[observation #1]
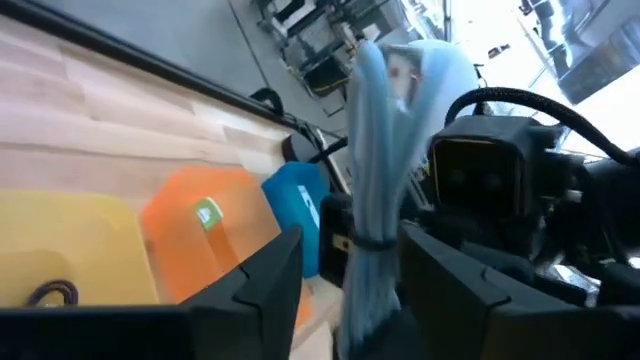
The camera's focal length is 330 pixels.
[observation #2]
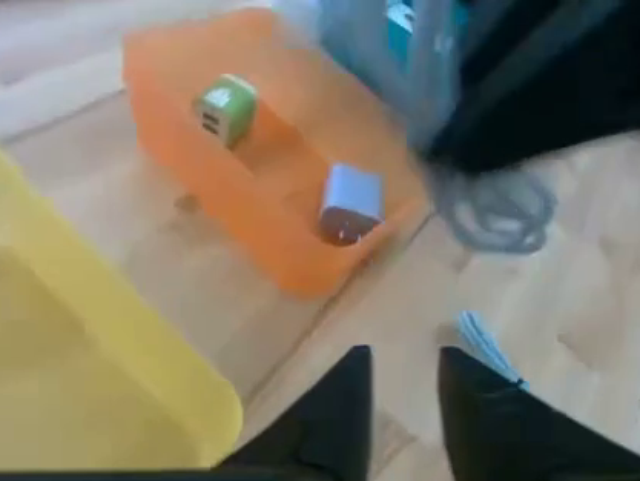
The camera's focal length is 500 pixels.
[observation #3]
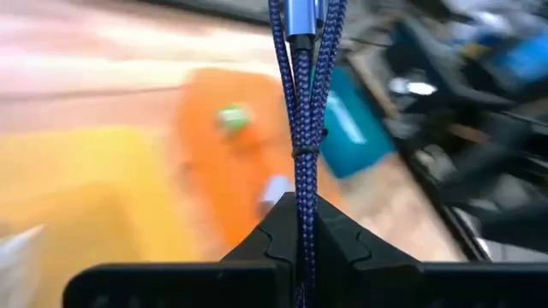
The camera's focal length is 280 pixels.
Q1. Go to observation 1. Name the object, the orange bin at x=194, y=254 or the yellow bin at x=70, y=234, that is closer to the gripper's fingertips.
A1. The yellow bin.

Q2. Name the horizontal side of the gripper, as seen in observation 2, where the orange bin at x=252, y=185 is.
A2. Left.

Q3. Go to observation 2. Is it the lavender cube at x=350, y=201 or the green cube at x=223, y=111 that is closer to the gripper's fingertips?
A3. The lavender cube.

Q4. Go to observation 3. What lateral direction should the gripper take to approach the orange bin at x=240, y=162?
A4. Left.

